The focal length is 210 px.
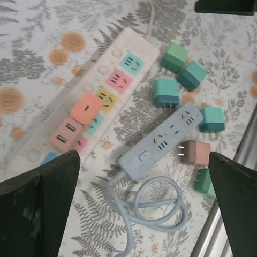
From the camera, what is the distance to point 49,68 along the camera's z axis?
1.169 feet

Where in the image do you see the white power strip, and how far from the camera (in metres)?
(139,43), 0.373 metres

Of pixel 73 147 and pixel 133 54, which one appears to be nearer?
pixel 73 147

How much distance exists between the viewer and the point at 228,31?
479mm

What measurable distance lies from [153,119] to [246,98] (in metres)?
0.230

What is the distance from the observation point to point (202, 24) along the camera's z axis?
463 millimetres

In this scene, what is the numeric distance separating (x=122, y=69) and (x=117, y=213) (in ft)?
0.759

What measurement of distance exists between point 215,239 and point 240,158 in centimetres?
16.2

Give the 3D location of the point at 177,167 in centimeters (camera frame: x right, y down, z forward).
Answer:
(8.8, 7.0, 36.9)

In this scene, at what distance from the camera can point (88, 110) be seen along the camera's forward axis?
28.0 centimetres

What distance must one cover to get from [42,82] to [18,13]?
0.427ft

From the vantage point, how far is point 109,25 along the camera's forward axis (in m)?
0.404

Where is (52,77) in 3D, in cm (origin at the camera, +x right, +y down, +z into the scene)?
(-12.5, -8.4, 35.4)

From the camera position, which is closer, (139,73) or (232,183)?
(232,183)

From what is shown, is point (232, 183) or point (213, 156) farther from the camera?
point (213, 156)

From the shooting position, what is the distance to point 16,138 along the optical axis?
320 millimetres

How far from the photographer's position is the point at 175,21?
1.466 feet

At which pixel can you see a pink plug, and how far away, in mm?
[85, 109], 280 mm

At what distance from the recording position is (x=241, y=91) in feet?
1.462
